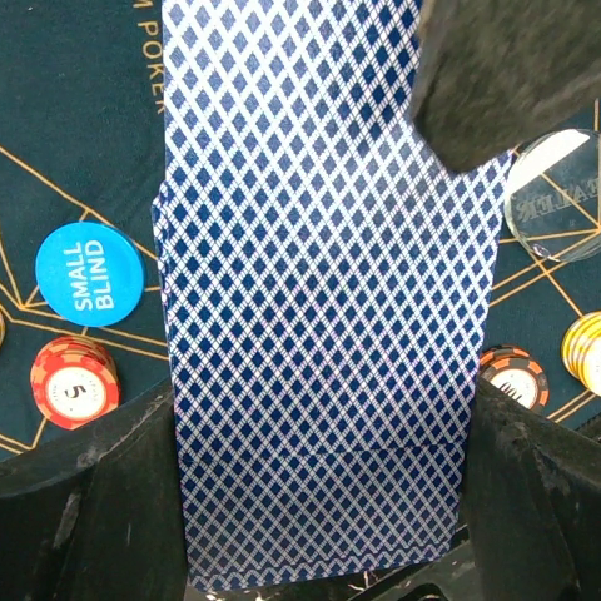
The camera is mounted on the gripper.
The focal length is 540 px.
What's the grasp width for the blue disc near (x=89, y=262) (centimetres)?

around 4.9 cm

